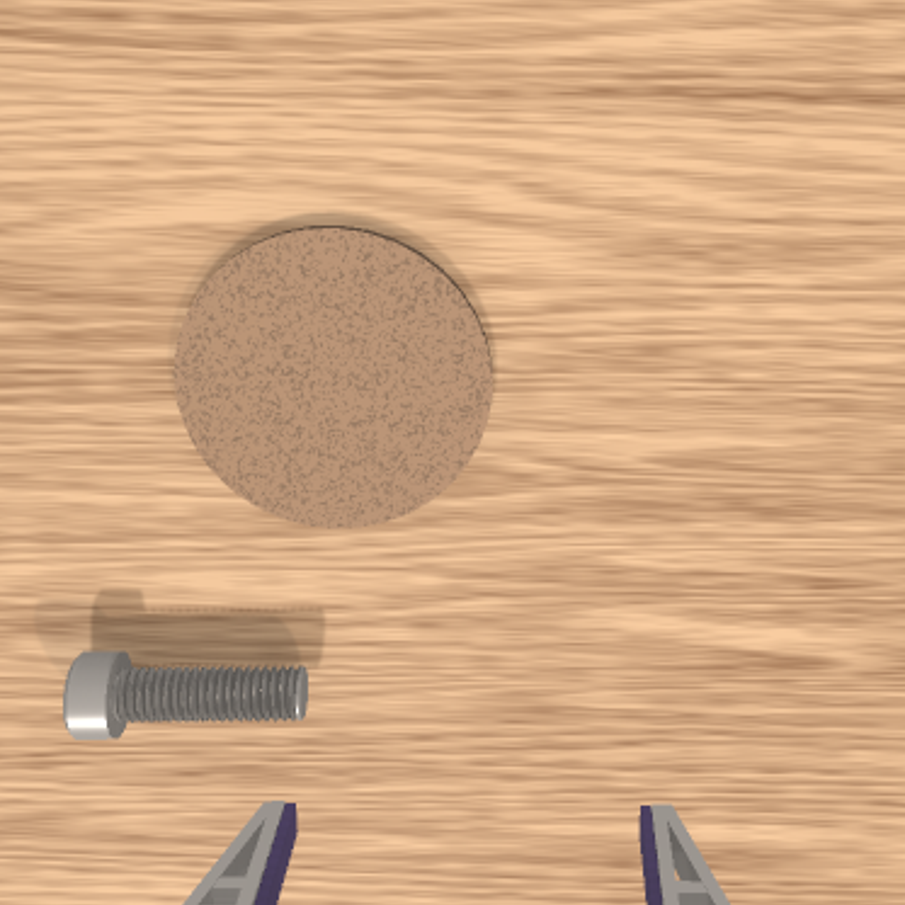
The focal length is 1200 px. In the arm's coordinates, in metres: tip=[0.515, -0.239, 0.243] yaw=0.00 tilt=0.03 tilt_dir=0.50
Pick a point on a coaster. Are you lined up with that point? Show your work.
Coaster: pixel (333, 377)
Going straight down, the gripper lands at: (493, 374)
Offset right in the image ≈ -0.045 m
Offset up in the image ≈ 0.001 m
Image right, in the arm's axes = (cos(yaw), sin(yaw)) = (cos(0.00), sin(0.00)) = (1.000, 0.000)
Image up, in the arm's axes = (-sin(yaw), cos(yaw)) = (0.000, 1.000)
Move = offset right × image right + offset up × image up = -0.045 × (1.000, 0.000) + 0.001 × (0.000, 1.000) = (-0.045, 0.001) m
New position = tip + move = (0.515, -0.239) + (-0.045, 0.001) = (0.470, -0.238) m
Length of the move = √((-0.045)² + 0.001²) = 0.045 m
Lined up (within 0.02 m)? 0.045 ≥ 0.02, so no
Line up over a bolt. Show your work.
Bolt: pixel (173, 695)
Going straight down, the gripper lands at: (493, 374)
Offset right in the image ≈ -0.093 m
Offset up in the image ≈ -0.091 m
Image right, in the arm's axes = (cos(yaw), sin(yaw)) = (cos(0.00), sin(0.00)) = (1.000, 0.000)
Image up, in the arm's axes = (-sin(yaw), cos(yaw)) = (0.000, 1.000)
Move = offset right × image right + offset up × image up = -0.093 × (1.000, 0.000) + (-0.091) × (0.000, 1.000) = (-0.093, -0.091) m
New position = tip + move = (0.515, -0.239) + (-0.093, -0.091) = (0.422, -0.330) m
Length of the move = √((-0.093)² + (-0.091)²) = 0.130 m
Lined up to begin with (within 0.02 m)? 0.130 ≥ 0.02, so no
